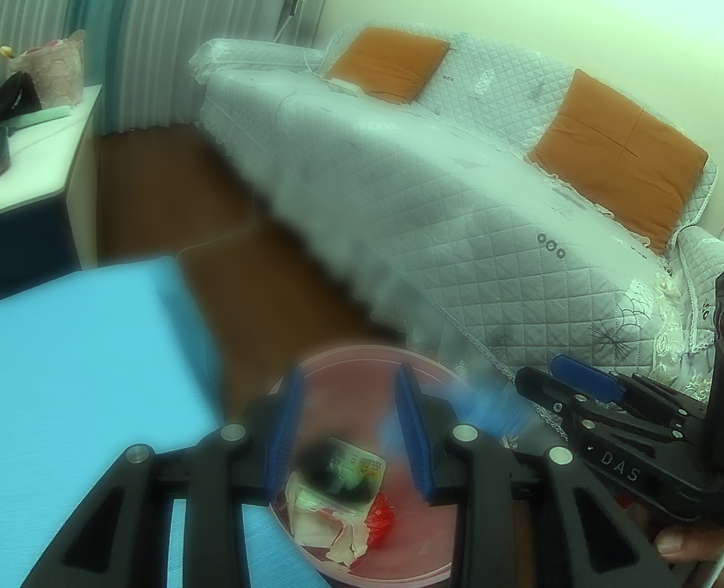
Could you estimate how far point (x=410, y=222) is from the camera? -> around 57.2 centimeters
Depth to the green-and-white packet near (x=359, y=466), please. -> around 39.2 centimeters
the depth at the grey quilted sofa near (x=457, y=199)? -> around 49.0 centimeters
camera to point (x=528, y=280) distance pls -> around 43.2 centimeters
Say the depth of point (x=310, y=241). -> around 80.9 centimeters
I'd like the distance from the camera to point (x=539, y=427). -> around 45.2 centimeters
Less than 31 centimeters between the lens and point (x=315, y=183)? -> no
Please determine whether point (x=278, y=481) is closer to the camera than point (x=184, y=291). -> yes
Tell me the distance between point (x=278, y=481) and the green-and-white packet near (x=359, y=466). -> around 36.7 centimeters
